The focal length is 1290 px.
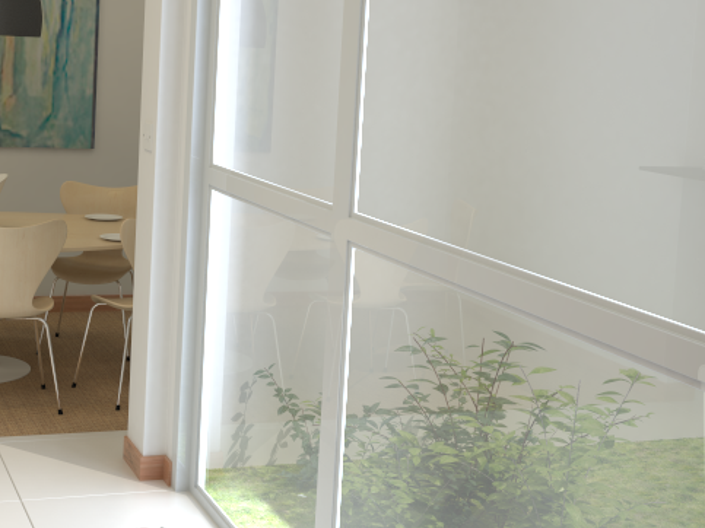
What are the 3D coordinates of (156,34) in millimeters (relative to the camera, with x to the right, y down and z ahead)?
(-746, -878, 4853)

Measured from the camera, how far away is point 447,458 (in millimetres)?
3094

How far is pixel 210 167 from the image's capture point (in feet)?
15.6

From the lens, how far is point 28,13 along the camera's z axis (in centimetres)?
611

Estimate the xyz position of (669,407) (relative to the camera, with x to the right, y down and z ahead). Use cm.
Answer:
(55, 25, 233)

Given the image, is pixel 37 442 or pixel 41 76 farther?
pixel 41 76

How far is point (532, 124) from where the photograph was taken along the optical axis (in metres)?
2.72

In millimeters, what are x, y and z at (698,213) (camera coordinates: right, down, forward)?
(584, -88, 2246)

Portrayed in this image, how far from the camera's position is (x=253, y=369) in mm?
4348

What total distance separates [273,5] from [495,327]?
1.68 meters

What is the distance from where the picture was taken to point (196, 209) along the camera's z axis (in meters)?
4.82

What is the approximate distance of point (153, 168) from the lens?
490cm

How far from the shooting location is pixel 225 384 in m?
4.62

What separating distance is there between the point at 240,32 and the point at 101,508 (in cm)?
181

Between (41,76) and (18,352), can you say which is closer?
(18,352)

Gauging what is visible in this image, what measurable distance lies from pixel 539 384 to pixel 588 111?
578 mm

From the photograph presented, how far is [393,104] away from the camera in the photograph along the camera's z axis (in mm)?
3327

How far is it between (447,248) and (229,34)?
1799 mm

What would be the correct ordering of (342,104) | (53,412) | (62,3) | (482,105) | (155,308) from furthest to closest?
(62,3) > (53,412) > (155,308) > (342,104) > (482,105)

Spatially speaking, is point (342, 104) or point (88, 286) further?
point (88, 286)

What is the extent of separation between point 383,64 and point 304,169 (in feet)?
2.02

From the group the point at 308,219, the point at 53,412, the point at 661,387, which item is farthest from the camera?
the point at 53,412

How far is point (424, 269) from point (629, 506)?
35.2 inches
